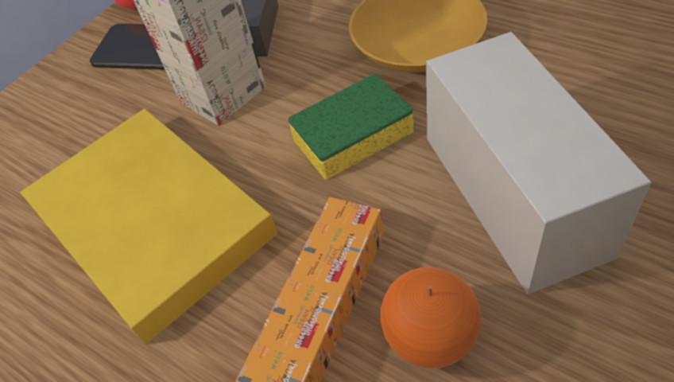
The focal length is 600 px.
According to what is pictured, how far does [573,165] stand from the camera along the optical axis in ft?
1.337

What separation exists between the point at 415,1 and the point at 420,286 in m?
0.387

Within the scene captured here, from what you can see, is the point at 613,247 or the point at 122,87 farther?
the point at 122,87

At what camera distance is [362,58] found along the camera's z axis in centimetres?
65.3

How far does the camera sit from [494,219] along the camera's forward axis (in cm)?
46.9

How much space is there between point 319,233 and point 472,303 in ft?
0.435

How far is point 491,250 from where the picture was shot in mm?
486

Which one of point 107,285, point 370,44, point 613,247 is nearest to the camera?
point 613,247

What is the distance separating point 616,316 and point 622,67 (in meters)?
0.276

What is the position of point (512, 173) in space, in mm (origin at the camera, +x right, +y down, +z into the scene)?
(120, -12, 410)

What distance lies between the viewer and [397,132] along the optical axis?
561mm

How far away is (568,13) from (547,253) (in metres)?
0.353

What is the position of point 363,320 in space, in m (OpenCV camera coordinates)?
(0.021, 0.100, 0.463)

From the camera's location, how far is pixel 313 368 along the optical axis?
412mm

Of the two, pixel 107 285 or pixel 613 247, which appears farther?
pixel 107 285

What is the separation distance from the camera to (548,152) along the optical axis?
1.369ft

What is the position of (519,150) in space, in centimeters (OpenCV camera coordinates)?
(12.8, -2.9, 42.2)

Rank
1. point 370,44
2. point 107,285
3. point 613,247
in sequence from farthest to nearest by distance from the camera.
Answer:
point 370,44 > point 107,285 > point 613,247

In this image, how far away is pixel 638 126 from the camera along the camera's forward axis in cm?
54.5

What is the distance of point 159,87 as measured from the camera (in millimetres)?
666

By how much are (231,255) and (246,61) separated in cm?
21.4

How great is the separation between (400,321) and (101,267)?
25.2 cm
